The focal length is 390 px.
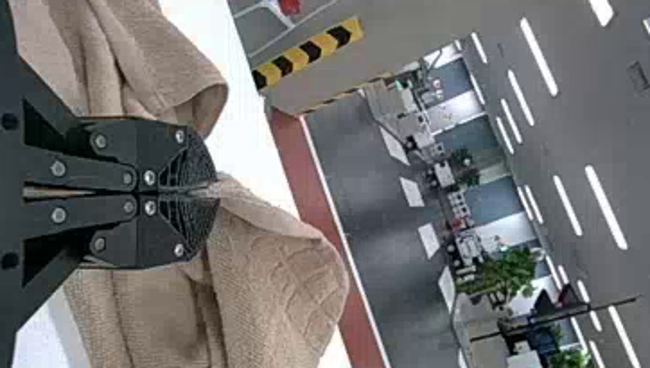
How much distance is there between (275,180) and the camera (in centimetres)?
51.2

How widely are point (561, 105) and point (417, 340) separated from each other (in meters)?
4.129

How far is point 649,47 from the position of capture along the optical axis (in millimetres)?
2923

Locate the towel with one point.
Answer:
[277, 291]

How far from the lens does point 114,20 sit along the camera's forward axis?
317 mm

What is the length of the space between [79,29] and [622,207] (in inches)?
235.81

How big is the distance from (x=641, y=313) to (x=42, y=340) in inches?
289.63

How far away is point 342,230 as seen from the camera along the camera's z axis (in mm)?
3165

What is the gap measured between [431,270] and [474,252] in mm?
3217

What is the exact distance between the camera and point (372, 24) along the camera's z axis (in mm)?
2123

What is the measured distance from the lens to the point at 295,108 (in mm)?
2895

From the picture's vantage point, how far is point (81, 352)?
0.219m

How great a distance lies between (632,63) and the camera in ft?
10.634

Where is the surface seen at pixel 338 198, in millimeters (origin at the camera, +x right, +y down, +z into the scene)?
(122, 125, 3382)

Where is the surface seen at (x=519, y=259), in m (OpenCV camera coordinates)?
(4.356, 1.686, 8.402)

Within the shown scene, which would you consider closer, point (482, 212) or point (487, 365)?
point (487, 365)

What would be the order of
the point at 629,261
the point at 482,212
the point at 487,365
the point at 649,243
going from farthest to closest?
the point at 482,212, the point at 487,365, the point at 629,261, the point at 649,243

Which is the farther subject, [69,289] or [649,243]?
[649,243]
